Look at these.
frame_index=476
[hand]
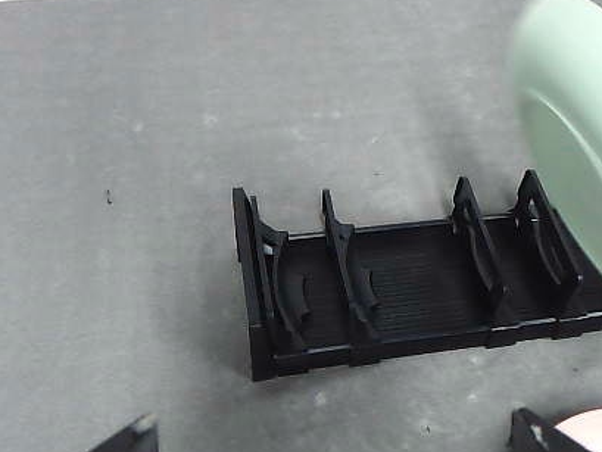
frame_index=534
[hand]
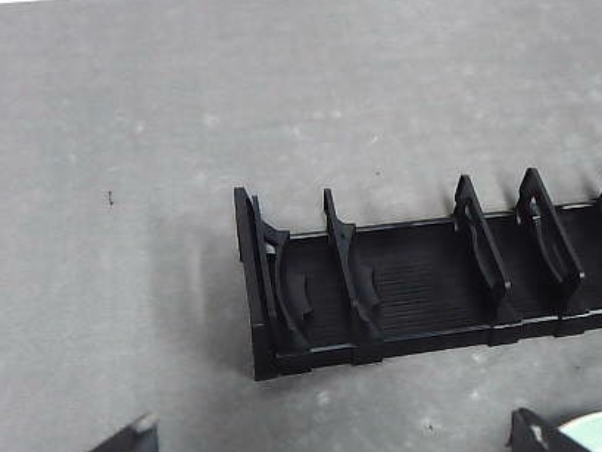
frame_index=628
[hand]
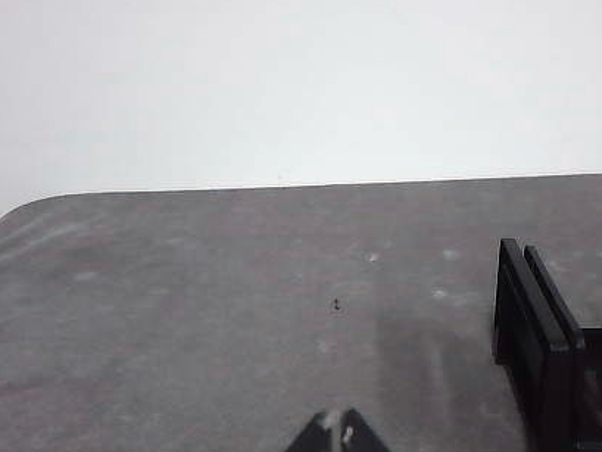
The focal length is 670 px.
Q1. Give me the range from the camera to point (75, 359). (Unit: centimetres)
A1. 43.3

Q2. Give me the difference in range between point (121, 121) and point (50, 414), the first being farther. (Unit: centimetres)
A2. 35.7

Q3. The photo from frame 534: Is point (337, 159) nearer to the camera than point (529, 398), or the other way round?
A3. point (529, 398)

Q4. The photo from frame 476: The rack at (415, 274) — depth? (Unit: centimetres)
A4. 53.3

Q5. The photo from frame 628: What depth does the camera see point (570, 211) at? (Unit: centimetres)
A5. 62.0

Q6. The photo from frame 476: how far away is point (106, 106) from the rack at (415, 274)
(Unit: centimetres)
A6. 32.9

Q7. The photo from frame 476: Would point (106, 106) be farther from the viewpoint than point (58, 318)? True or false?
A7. True

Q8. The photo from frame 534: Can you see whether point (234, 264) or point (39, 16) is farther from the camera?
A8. point (39, 16)

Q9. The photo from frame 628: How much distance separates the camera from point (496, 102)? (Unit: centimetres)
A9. 70.2

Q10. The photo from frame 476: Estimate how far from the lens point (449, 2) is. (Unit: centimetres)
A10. 76.5

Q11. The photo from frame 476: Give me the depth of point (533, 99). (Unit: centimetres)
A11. 30.8

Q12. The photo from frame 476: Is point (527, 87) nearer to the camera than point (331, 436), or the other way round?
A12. point (527, 87)

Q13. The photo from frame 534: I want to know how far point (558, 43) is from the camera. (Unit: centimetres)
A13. 72.5

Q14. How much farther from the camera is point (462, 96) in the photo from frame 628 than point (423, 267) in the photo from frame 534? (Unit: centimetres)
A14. 16.5

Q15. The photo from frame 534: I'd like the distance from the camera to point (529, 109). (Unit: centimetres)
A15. 66.2

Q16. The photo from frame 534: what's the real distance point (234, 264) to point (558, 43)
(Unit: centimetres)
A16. 44.1

